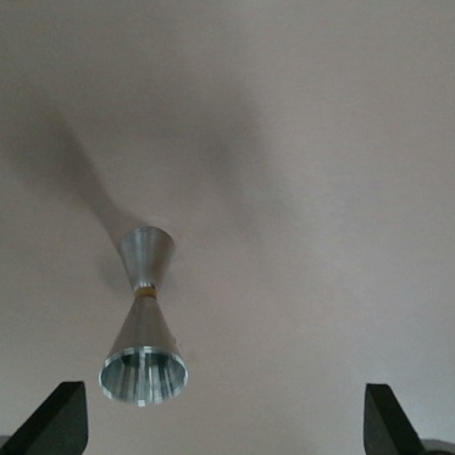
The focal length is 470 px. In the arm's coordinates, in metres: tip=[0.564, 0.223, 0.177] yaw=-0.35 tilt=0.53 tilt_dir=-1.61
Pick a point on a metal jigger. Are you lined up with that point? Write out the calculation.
Metal jigger: at (144, 372)
Where the gripper would land: (188, 170)
Error right in the image ≈ -0.039 m
Error up in the image ≈ -0.072 m
Image right, in the arm's axes = (cos(yaw), sin(yaw)) = (cos(-0.35), sin(-0.35)) = (0.939, -0.343)
Image up, in the arm's axes = (-sin(yaw), cos(yaw)) = (0.343, 0.939)
Move = error right × image right + error up × image up = -0.039 × (0.939, -0.343) + (-0.072) × (0.343, 0.939) = (-0.061, -0.054) m
Goal = tip + move = (0.564, 0.223) + (-0.061, -0.054) = (0.503, 0.169) m
Distance to move = √((-0.061)² + (-0.054)²) = 0.081 m
Lined up (within 0.02 m)? 0.081 ≥ 0.02, so no
